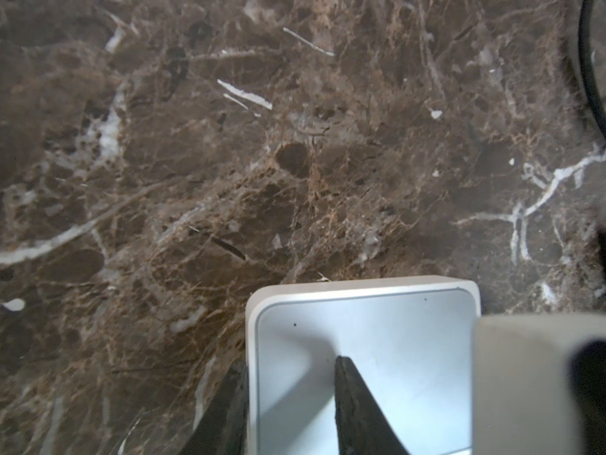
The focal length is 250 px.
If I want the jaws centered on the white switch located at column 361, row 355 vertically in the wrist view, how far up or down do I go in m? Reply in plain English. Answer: A correction of 0.001 metres up.
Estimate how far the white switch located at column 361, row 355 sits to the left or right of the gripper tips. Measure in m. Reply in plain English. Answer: It's 0.028 metres right.
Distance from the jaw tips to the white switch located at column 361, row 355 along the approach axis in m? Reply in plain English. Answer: 0.007 metres or so.
